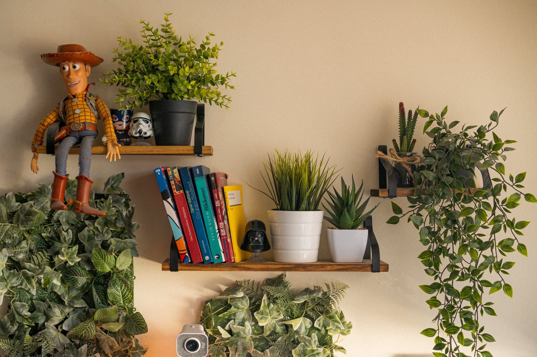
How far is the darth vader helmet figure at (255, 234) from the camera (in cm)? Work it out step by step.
Endpoints: (255, 219), (255, 252)
Real size ≈ 9.5 cm
Apparent size = 252 − 219 = 33 px
Focal length ≈ 370 px
Depth = focal length × real size / apparent size = 370 × 9.5 / 33 = 106.5 cm
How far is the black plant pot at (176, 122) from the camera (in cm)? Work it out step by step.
Endpoints: (149, 108), (196, 108)
Real size ≈ 13.8 cm
Apparent size = 196 − 149 = 47 px
Depth = focal length × real size / apparent size = 370 × 13.8 / 47 = 108.6 cm
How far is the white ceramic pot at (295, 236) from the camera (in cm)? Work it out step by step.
Endpoints: (267, 212), (323, 212)
Real size ≈ 16.1 cm
Apparent size = 323 − 267 = 56 px
Depth = focal length × real size / apparent size = 370 × 16.1 / 56 = 106.4 cm
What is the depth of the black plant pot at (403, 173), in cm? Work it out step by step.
Endpoints: (404, 152), (404, 187)
Real size ≈ 10.7 cm
Apparent size = 187 − 152 = 35 px
Depth = focal length × real size / apparent size = 370 × 10.7 / 35 = 113.1 cm
